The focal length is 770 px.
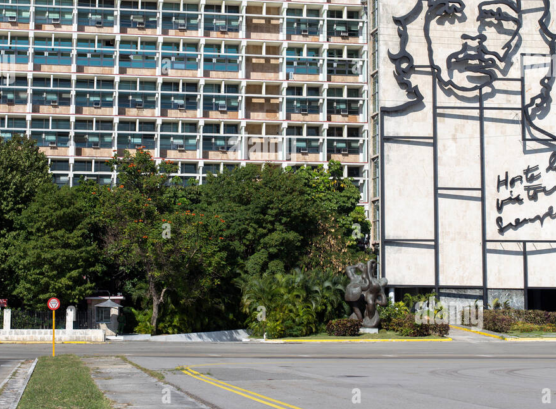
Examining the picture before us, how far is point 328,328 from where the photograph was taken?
5484 centimetres

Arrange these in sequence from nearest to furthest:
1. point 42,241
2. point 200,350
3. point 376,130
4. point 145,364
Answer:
point 145,364 → point 200,350 → point 42,241 → point 376,130

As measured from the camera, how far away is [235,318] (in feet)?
198

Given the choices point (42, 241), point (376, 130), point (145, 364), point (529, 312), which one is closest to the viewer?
point (145, 364)

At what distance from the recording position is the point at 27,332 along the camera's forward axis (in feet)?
169

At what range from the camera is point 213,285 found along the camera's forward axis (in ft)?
180

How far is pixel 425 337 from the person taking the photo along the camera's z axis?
179 ft

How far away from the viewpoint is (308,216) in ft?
210

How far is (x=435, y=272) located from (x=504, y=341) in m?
14.7

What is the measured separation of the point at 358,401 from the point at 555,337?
41.4 meters

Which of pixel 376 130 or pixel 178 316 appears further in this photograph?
pixel 376 130

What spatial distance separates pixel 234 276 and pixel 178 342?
380 inches

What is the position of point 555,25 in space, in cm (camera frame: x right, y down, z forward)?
(2589, -1671, 7191)

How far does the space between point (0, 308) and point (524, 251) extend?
145 feet

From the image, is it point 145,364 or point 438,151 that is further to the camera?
point 438,151

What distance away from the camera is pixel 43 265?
5173cm

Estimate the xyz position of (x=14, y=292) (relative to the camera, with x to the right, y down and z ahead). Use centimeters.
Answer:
(-1836, 613, 5352)

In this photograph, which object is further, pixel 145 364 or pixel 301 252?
pixel 301 252

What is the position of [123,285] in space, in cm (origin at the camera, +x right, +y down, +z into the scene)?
(-1205, 633, 6023)

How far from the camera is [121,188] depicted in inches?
2236

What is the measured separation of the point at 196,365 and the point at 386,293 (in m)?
39.0

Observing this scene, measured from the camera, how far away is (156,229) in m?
52.5

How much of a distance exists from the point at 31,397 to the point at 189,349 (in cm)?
2506
